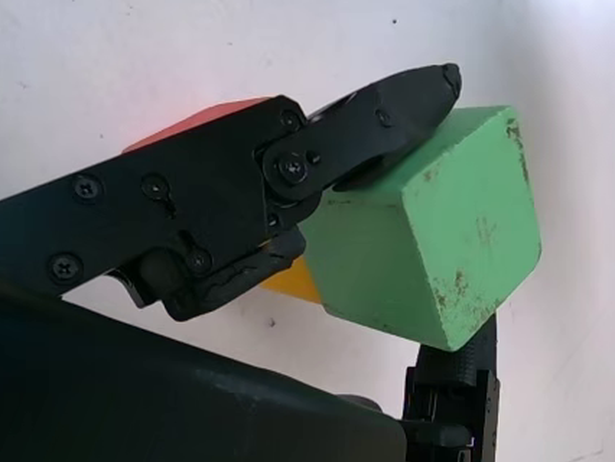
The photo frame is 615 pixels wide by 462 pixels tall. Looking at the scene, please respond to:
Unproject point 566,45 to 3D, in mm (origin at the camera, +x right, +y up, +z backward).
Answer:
(195, 140, -422)

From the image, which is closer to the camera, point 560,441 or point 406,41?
point 406,41

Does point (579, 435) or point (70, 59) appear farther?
point (579, 435)

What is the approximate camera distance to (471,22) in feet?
1.152

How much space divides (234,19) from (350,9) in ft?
0.222

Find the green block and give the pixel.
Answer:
[429,227]

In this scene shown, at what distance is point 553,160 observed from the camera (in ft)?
1.404

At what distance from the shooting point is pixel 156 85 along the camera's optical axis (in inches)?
9.41

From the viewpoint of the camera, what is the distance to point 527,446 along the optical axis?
0.460 m

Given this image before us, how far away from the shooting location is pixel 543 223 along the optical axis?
43.1cm

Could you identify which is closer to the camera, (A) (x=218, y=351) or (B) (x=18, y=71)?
(B) (x=18, y=71)

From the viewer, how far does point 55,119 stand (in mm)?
218

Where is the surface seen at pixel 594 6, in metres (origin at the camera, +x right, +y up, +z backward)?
(0.225, 0.176, -0.440)

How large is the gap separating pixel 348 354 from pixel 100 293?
144mm

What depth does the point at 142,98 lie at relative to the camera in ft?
0.775

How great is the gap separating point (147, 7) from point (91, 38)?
0.086 feet

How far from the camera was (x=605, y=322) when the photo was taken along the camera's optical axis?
52.3 centimetres

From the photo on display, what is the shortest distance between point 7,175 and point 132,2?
8.0 centimetres
